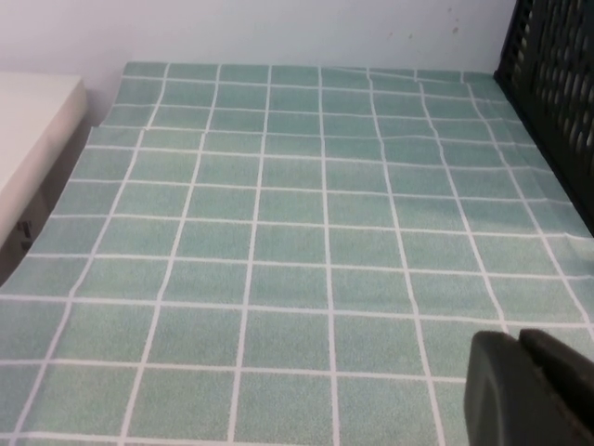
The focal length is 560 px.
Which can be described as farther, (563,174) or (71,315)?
(563,174)

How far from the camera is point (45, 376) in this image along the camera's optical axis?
0.284 meters

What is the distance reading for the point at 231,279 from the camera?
0.346m

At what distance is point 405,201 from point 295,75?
220 millimetres

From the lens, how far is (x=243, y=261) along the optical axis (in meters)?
0.359

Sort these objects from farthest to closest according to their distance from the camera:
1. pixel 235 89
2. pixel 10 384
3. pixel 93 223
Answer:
pixel 235 89 > pixel 93 223 > pixel 10 384

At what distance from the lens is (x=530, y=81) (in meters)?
0.517

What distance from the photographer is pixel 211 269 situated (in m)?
0.351

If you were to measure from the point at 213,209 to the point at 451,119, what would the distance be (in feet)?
0.826

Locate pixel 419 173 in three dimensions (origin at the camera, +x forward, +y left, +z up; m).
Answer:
(0.449, -0.094, 0.044)

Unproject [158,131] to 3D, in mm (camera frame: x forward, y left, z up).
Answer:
(476, 119, 82)

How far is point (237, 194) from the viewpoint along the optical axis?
414 mm

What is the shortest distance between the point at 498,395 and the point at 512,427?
12 mm

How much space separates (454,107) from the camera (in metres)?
0.540

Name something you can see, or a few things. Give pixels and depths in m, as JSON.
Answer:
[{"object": "pale ledge", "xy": [28, 139], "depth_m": 0.444}, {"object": "holder", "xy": [557, 84], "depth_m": 0.468}]

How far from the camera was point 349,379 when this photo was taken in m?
0.294

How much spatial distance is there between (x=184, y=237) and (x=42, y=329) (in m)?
0.103

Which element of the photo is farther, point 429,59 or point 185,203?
point 429,59
